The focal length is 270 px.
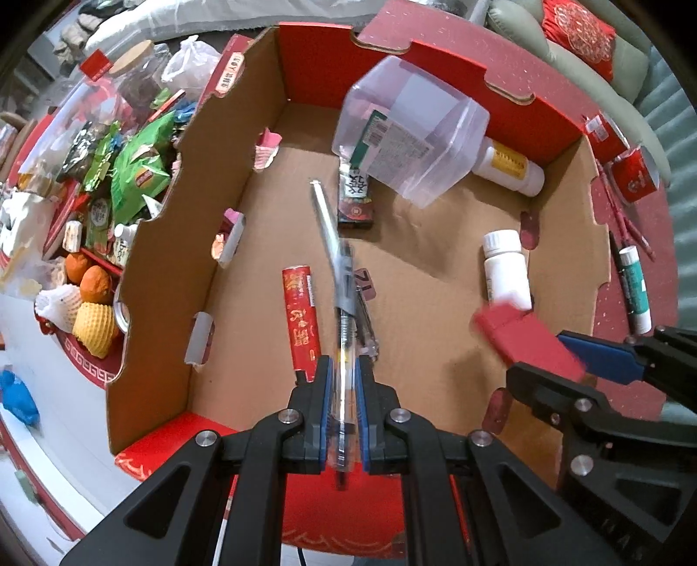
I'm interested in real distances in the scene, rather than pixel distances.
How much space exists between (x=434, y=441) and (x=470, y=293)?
14.1cm

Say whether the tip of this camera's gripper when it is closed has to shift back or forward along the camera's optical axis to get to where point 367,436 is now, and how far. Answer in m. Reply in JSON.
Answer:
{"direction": "back", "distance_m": 0.058}

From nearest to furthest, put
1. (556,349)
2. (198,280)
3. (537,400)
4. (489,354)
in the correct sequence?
1. (537,400)
2. (556,349)
3. (198,280)
4. (489,354)

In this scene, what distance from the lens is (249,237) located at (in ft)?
0.59

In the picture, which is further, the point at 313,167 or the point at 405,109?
the point at 313,167

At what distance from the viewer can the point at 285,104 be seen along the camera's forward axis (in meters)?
0.19

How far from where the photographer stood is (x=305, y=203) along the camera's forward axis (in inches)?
7.19

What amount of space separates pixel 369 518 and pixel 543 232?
237 mm

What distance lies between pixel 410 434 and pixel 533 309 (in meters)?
0.17

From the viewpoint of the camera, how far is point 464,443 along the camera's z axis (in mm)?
67

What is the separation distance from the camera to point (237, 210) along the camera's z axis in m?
0.18

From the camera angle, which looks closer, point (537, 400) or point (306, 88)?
point (537, 400)

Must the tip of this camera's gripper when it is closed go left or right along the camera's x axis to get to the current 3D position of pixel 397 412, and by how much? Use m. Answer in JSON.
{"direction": "right", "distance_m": 0.018}

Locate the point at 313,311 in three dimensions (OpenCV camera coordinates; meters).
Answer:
(-0.018, 0.009, 0.168)

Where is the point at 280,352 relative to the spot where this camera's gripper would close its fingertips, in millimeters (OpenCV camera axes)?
(-41, 2, 43)

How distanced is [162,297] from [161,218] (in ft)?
0.14

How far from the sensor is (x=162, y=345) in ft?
0.42

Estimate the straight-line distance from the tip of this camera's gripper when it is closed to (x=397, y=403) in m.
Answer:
0.05

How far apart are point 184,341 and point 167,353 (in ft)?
0.06

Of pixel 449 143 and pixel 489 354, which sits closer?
pixel 449 143

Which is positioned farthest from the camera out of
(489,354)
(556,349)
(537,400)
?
(489,354)

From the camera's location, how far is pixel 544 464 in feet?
0.35

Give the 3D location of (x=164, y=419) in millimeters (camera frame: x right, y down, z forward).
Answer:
(-117, 80, 134)

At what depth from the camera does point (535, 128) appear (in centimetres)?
13.4

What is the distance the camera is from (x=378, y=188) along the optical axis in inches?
7.27

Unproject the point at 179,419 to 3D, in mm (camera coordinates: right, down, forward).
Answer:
(-115, 86, 150)

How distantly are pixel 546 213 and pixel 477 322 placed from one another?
13.7 cm
